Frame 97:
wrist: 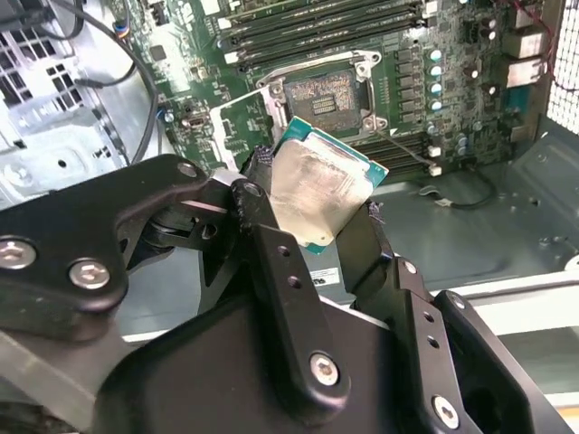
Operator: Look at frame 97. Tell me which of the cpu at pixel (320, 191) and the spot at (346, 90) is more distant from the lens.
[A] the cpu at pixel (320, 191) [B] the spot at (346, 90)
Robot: B
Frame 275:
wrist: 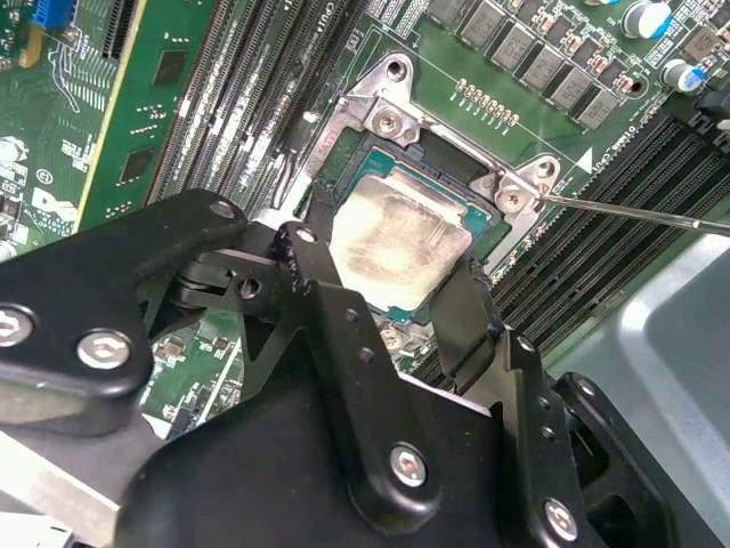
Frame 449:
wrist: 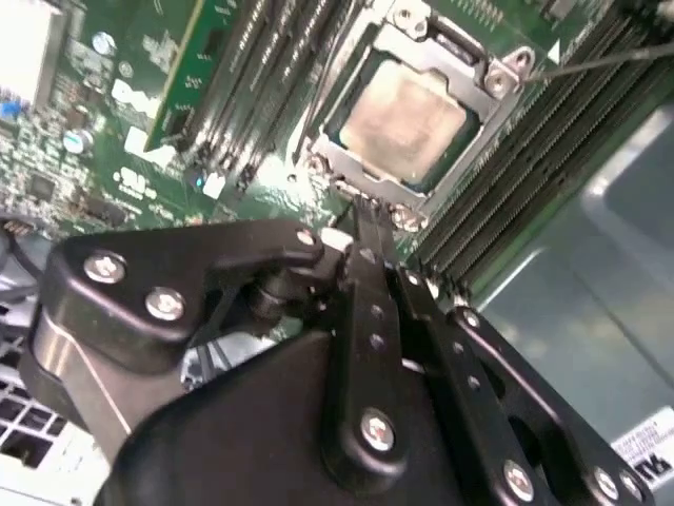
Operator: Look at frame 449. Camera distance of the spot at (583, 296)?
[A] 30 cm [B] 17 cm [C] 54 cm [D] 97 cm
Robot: B
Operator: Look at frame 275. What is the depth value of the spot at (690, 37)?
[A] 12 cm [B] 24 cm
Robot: A
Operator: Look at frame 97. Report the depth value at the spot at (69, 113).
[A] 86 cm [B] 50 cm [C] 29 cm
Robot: C
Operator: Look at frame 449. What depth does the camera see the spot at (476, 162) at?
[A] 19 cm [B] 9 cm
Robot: A
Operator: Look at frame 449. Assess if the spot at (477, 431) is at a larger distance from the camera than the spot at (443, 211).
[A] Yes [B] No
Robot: B
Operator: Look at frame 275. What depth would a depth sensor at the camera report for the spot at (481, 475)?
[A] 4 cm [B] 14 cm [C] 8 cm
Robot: C
